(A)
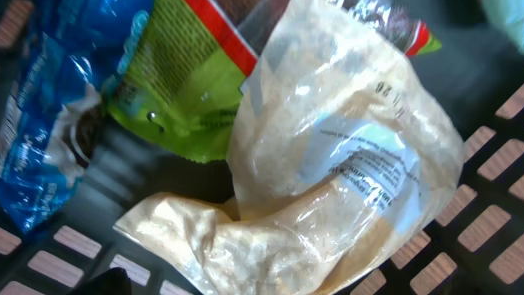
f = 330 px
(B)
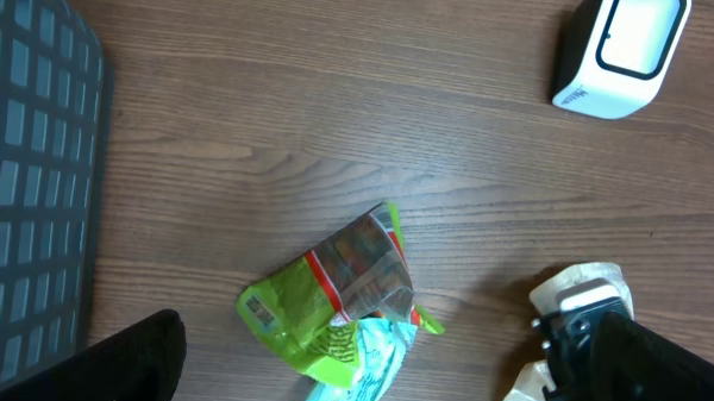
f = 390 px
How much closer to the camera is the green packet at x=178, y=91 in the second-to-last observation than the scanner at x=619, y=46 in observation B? 22.0 cm
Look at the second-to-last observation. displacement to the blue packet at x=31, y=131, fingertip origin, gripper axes left 11.3 cm, up 2.5 cm, forward 6.8 cm
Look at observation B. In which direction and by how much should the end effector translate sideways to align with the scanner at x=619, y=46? right 22.9 cm
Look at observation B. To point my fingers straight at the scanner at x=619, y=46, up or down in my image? up
